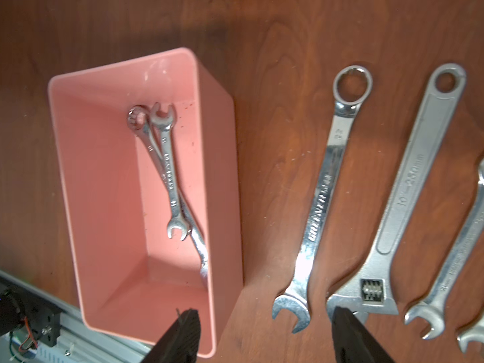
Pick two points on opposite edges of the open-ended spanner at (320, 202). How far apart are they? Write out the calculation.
Real size ≈ 23.8 cm
Edges: (292, 311), (356, 65)
Apparent size = √((356 - 292)² + (311 - 65)²) = 254 px
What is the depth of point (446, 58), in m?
0.182
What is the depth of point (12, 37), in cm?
31.7
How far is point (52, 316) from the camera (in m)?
0.369
